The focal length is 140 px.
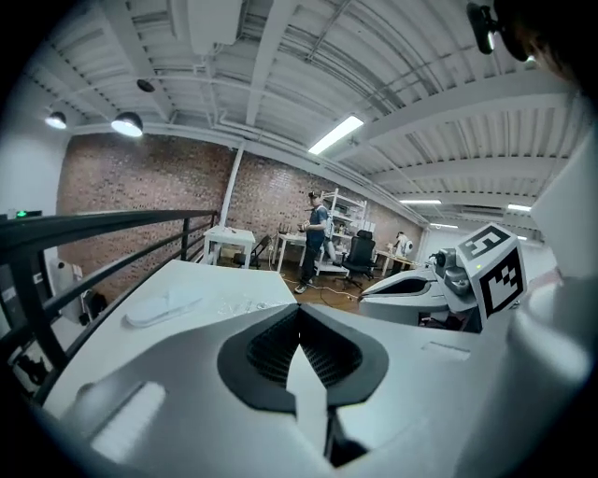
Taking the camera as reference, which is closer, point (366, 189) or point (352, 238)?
point (352, 238)

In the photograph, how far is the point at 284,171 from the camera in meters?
3.088

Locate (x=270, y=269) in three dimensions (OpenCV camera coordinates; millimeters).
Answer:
(-582, 699, 2859)

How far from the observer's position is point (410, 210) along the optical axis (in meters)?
4.447

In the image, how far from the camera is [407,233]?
16.872ft

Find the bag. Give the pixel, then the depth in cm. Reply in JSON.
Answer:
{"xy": [239, 304], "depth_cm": 44.7}

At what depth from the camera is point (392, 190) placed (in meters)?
4.271

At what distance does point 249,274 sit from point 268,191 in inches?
103.82

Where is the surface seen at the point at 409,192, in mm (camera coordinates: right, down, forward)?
(3748, -1456, 3939)

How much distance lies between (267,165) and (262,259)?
2.135 metres

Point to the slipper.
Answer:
(163, 306)

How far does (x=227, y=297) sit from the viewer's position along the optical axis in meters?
0.469

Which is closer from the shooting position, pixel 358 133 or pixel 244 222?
pixel 358 133

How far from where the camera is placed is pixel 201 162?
2.408 meters

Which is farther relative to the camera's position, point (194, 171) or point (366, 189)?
point (366, 189)

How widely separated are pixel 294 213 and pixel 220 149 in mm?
2193

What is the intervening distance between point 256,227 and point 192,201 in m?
1.486

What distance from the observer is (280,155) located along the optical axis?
9.632 feet

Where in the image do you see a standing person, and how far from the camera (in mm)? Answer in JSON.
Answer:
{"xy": [315, 243], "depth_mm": 2242}

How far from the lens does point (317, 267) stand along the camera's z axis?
309.5 centimetres
